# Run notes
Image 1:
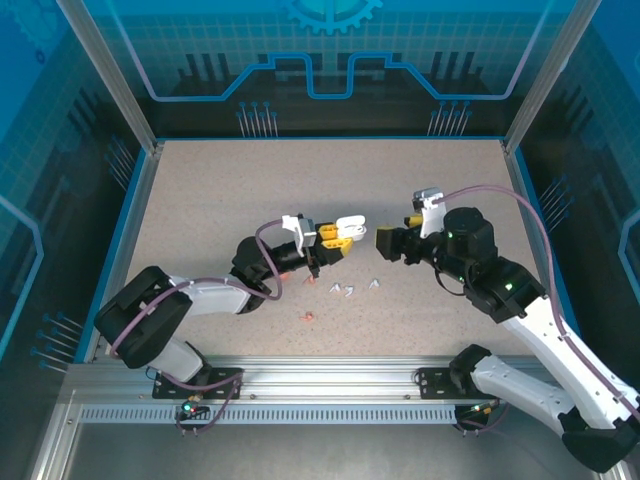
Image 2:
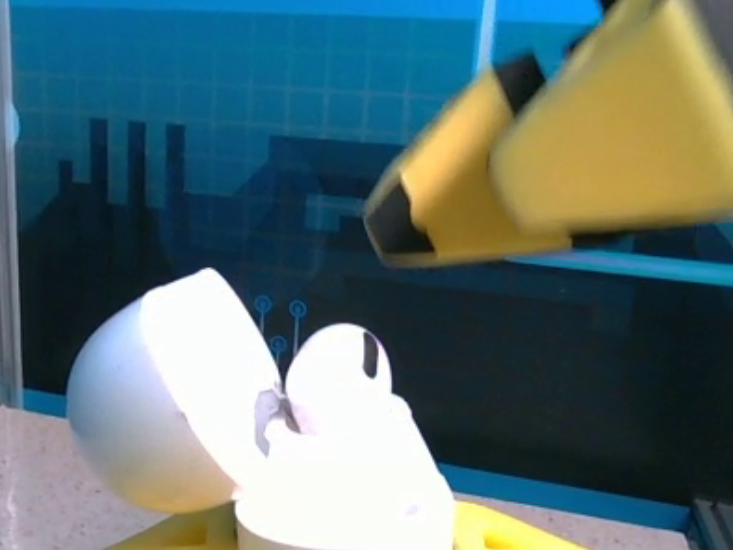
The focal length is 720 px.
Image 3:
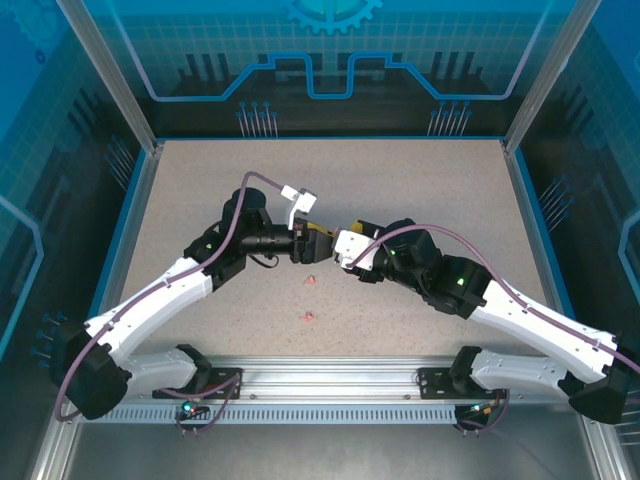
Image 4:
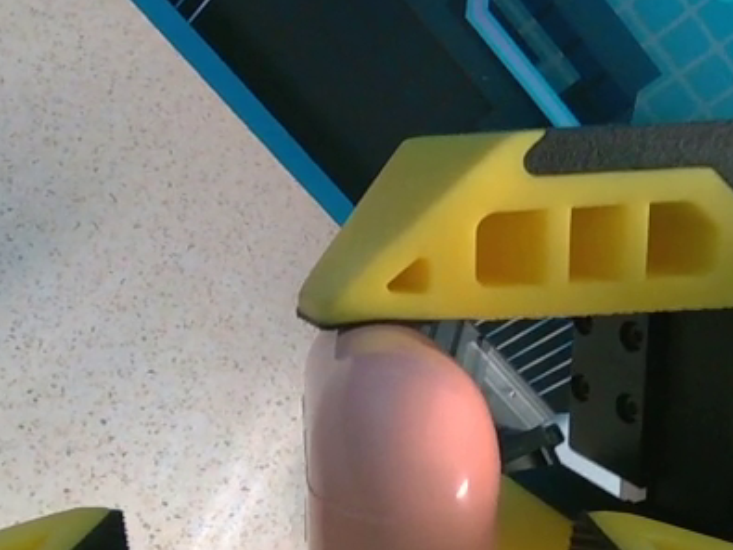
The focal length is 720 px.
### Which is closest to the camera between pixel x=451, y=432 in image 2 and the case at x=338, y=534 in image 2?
the case at x=338, y=534 in image 2

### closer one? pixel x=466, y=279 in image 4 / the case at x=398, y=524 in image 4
the case at x=398, y=524 in image 4

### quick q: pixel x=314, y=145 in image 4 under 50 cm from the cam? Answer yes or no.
no

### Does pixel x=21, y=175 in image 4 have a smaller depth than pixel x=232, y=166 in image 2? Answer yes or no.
yes

